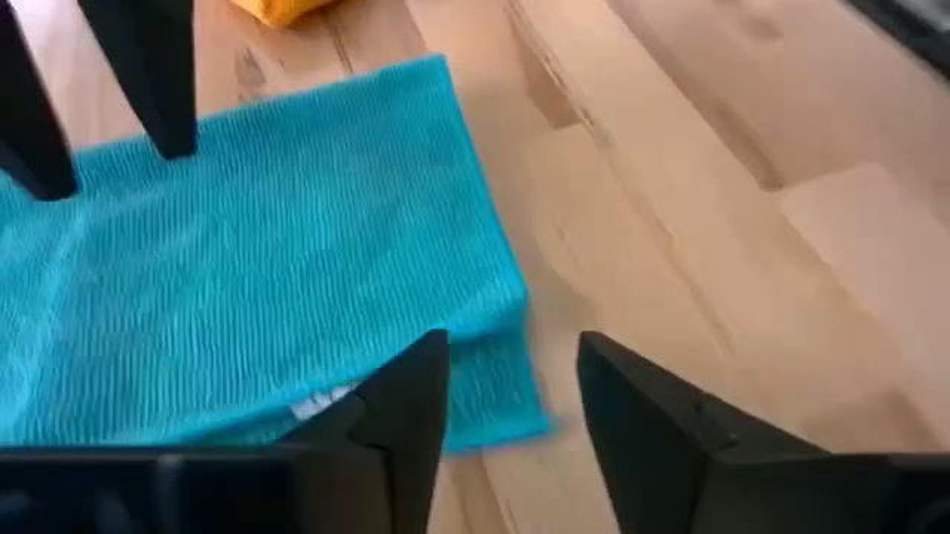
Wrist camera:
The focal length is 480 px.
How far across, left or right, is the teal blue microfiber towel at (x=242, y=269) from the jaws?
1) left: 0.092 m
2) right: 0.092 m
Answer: 1)
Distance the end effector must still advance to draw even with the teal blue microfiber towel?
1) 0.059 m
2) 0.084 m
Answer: 1)
